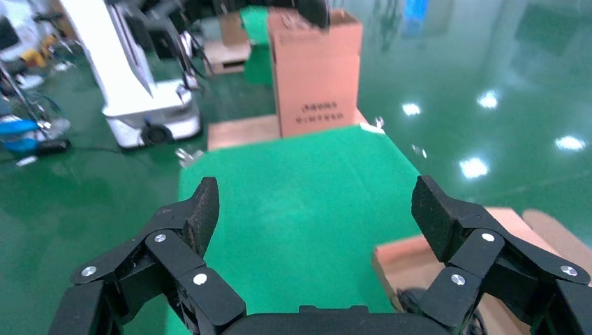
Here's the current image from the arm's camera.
Operator: The box at (412, 262) is how far from the camera in centimetres?
Robot: 55.4
Operator: How far does the camera sit from the point at (421, 254) in centimetres?
Robot: 56.2
Operator: Based on this photo, what's the distance between the point at (421, 254) and the box at (412, 262) in centimetres?
Robot: 2.5
